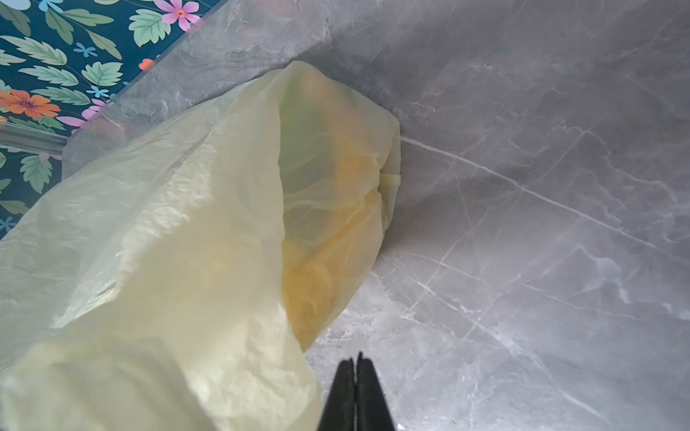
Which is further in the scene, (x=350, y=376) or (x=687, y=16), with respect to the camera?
(x=687, y=16)

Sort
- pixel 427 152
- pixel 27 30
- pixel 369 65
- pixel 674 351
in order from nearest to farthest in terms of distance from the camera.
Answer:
1. pixel 674 351
2. pixel 427 152
3. pixel 369 65
4. pixel 27 30

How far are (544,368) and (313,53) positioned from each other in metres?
0.319

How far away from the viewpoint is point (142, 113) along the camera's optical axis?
0.490 m

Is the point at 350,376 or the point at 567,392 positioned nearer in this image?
the point at 350,376

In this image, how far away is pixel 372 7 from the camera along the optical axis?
0.280 m

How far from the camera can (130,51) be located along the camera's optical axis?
49.7cm

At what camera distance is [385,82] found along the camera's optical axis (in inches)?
10.52

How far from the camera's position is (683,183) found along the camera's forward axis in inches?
6.51

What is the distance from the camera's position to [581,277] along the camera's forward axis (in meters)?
0.187

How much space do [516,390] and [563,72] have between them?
0.200 metres

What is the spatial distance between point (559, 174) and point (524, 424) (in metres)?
0.153

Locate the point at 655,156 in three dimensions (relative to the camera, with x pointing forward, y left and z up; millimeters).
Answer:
(172, -182, 33)

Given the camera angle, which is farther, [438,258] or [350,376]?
[438,258]

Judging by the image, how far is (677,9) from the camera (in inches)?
6.70

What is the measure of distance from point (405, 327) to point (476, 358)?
5.2 cm

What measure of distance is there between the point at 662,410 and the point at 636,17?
0.712 feet

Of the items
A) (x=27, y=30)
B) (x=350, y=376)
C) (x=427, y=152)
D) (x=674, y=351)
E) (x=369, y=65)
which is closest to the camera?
(x=350, y=376)

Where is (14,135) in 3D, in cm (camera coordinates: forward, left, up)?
(62.9, 67.0, 15.4)

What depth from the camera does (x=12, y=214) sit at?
62.6cm

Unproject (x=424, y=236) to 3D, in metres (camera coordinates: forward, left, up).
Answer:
(0.240, -0.063, -0.015)

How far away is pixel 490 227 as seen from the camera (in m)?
0.216

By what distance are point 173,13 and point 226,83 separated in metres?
0.172
